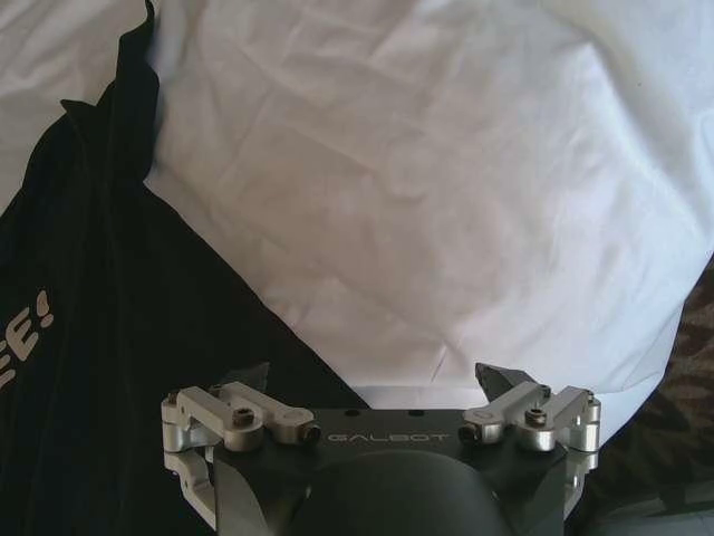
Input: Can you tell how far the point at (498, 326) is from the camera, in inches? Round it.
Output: 10 inches
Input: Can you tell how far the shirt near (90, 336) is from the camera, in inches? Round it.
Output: 14 inches
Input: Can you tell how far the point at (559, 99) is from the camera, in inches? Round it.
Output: 10 inches
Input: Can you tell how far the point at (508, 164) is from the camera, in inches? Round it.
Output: 10 inches
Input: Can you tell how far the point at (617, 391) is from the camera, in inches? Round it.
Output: 12 inches
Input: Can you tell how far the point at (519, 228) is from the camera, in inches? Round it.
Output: 10 inches
